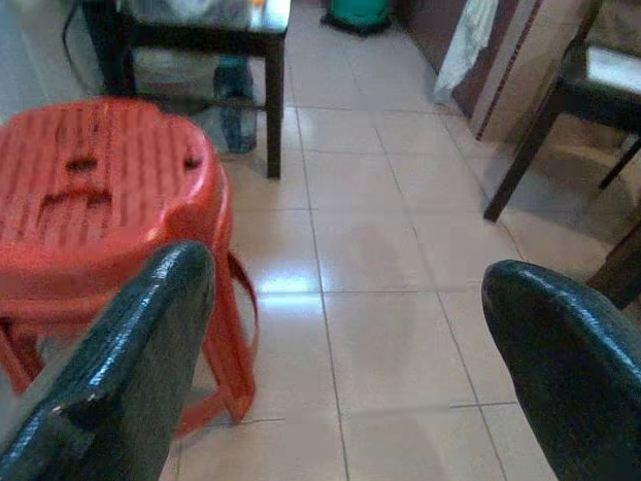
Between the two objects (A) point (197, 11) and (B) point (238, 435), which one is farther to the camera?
(A) point (197, 11)

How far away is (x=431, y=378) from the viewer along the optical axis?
837 millimetres

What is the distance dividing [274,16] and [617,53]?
863mm

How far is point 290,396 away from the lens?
0.79 m

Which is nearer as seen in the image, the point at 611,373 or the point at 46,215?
the point at 611,373

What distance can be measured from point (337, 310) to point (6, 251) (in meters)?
0.64

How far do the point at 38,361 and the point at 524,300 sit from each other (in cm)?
57.5

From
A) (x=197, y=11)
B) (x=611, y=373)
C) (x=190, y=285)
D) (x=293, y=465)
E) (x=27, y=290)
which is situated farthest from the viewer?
(x=197, y=11)

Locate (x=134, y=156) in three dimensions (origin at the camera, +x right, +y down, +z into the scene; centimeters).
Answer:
(-21.4, -9.7, 48.2)

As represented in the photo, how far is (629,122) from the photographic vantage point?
88.9 centimetres

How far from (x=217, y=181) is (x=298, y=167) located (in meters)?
0.74

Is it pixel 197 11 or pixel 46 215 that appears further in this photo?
pixel 197 11

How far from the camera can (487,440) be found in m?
0.77

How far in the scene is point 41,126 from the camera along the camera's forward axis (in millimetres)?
503

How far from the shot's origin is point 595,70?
3.129 feet

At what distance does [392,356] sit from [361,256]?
0.26m

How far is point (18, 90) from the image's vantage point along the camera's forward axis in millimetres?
698

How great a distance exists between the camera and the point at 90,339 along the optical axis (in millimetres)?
62

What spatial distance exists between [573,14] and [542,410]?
4.675ft

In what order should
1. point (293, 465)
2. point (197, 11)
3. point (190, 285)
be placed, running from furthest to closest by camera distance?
1. point (197, 11)
2. point (293, 465)
3. point (190, 285)

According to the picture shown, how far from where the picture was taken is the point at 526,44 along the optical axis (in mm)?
1212

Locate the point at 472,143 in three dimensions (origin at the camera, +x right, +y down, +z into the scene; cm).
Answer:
(50.8, -32.4, 139.8)

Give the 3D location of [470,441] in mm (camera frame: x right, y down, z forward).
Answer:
(275, 368, 764)
